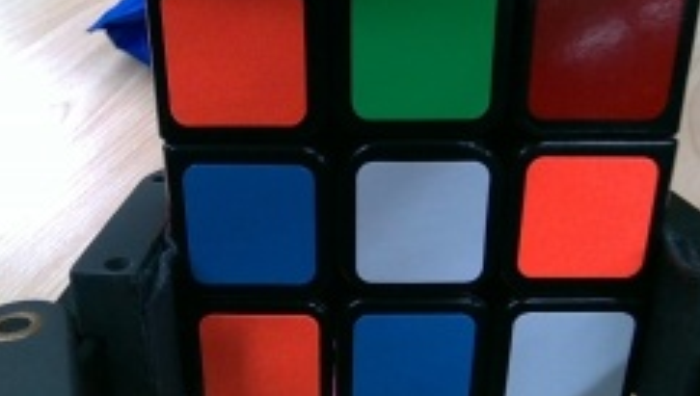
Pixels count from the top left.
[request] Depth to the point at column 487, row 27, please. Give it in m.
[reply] About 0.073 m
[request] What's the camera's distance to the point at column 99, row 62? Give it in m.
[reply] About 0.277 m
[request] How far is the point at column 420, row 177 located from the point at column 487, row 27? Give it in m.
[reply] About 0.020 m
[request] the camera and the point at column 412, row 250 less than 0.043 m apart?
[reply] No
